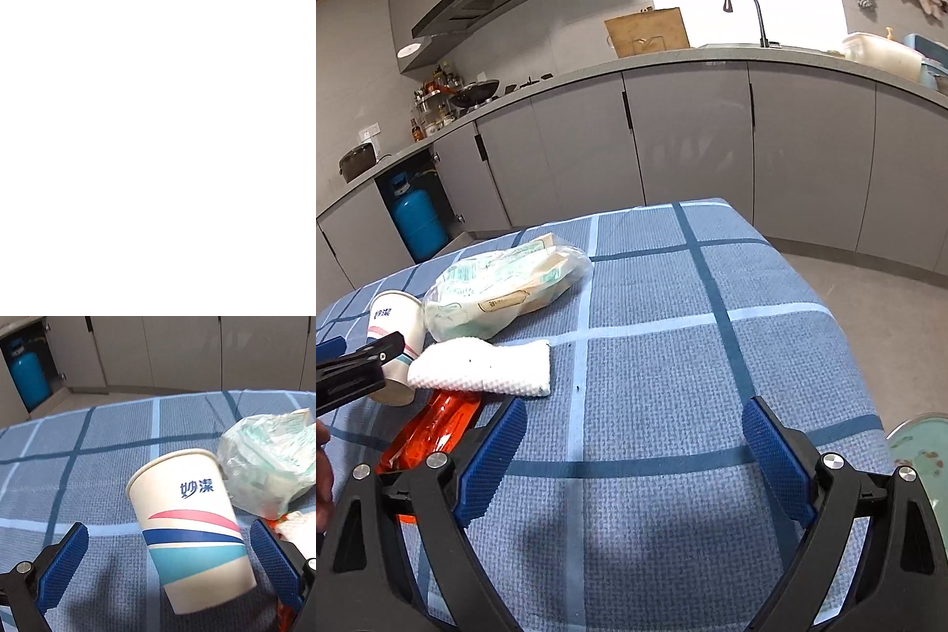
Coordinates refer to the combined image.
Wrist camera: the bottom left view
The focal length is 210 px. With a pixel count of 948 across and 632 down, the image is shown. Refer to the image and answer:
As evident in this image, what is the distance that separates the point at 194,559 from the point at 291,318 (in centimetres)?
105.3

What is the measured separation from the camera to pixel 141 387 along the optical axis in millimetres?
1303

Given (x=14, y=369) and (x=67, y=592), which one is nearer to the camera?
(x=67, y=592)

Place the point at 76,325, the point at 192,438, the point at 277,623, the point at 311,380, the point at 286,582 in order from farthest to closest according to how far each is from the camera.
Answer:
the point at 76,325, the point at 311,380, the point at 192,438, the point at 277,623, the point at 286,582

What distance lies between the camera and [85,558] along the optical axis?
163 mm

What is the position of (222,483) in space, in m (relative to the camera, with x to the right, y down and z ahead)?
(0.040, 0.006, 0.128)

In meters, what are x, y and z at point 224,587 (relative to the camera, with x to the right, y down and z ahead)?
(0.032, 0.057, 0.092)

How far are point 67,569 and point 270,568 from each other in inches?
3.72

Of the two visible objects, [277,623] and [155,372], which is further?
[155,372]

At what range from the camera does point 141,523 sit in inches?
4.99

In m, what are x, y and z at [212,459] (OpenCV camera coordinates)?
(0.035, -0.009, 0.132)

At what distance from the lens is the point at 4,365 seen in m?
1.007

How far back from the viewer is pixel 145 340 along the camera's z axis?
1.031 m

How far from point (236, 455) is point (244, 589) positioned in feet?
0.310

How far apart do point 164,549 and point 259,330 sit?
3.428 ft

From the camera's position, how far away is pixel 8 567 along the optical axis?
16.1cm

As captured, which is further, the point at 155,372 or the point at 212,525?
the point at 155,372

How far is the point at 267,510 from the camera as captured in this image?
0.446 feet

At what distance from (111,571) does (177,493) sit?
90 millimetres

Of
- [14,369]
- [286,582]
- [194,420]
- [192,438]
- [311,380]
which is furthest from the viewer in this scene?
[14,369]

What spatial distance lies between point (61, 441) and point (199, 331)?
951mm

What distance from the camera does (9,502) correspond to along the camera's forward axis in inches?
8.63

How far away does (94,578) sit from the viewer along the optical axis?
0.150m
